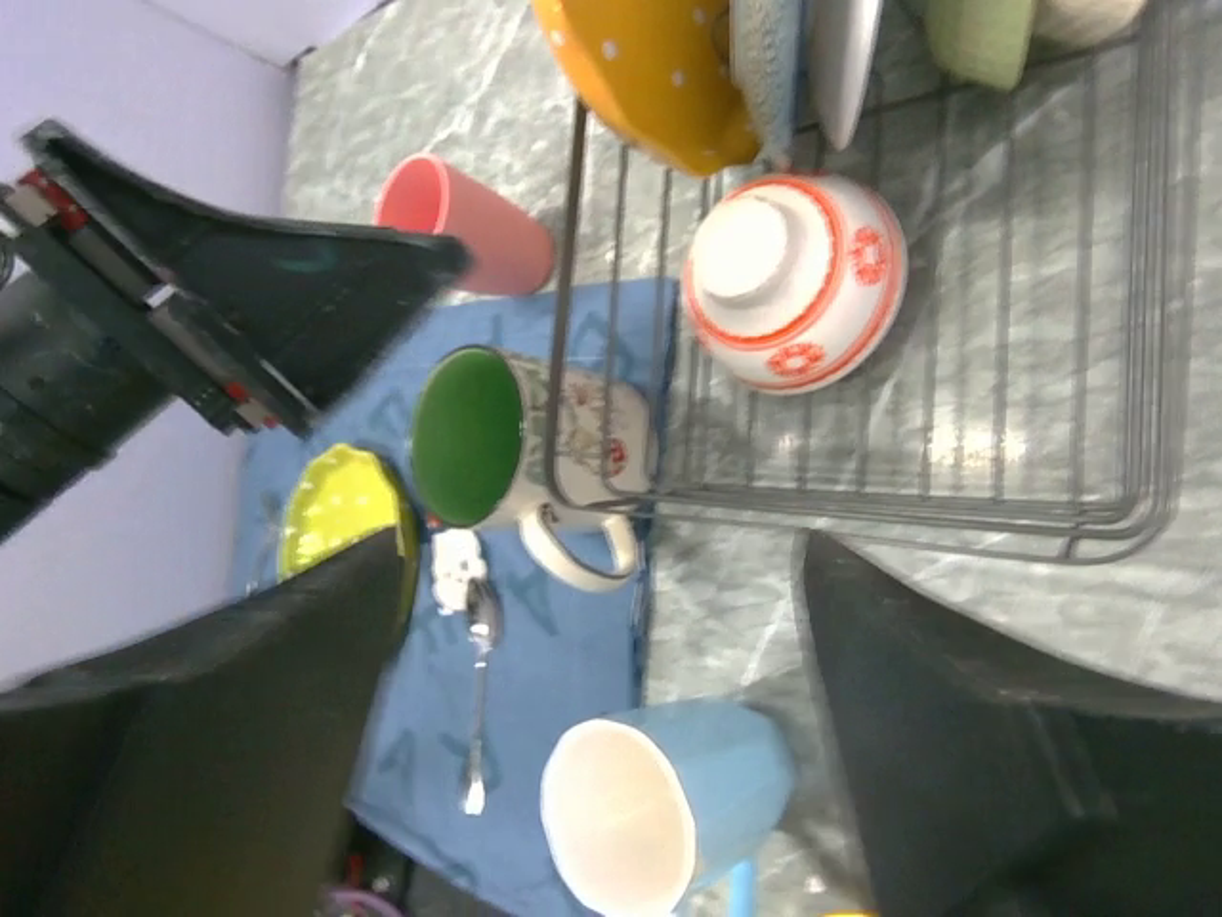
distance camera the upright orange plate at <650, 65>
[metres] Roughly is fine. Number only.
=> 0.33
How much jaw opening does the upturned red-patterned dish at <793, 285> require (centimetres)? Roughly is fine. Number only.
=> 10
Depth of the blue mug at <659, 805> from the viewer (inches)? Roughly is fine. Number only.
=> 14
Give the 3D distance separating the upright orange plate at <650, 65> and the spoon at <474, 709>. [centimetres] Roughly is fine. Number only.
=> 43
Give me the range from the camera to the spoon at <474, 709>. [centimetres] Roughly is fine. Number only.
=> 54
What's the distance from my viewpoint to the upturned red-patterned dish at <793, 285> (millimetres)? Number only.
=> 331
